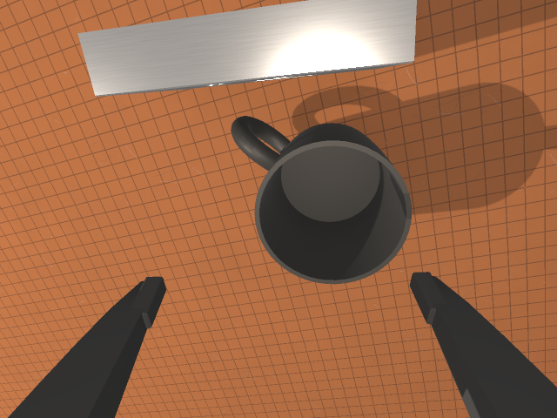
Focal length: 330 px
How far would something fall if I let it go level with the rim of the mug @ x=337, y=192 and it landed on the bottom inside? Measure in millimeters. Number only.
70
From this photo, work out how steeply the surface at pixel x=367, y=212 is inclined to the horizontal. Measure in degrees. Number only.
87
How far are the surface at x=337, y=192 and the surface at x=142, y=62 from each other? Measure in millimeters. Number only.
141
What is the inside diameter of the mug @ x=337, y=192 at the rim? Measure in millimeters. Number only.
68
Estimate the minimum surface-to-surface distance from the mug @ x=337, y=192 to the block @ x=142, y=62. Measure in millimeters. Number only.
17
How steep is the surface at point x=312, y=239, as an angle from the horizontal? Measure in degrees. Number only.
89
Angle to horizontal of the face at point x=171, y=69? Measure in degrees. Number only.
0
